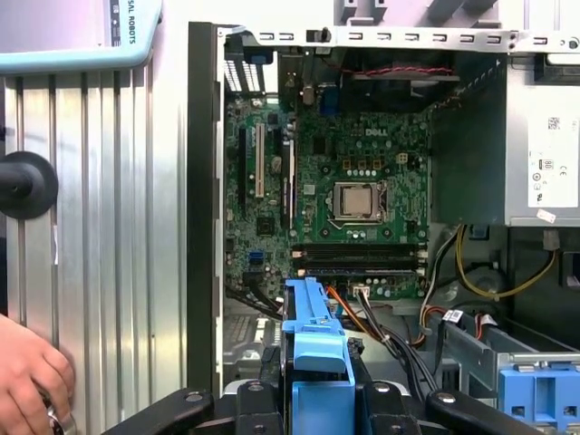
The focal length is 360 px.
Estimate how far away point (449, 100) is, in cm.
39.5
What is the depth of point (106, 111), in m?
0.439
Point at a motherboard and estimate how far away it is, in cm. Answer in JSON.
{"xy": [327, 203], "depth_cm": 42.7}
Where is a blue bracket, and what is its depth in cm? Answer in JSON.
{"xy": [138, 27], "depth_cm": 39.7}
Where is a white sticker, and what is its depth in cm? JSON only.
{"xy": [553, 133], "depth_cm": 29.4}
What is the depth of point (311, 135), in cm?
42.9
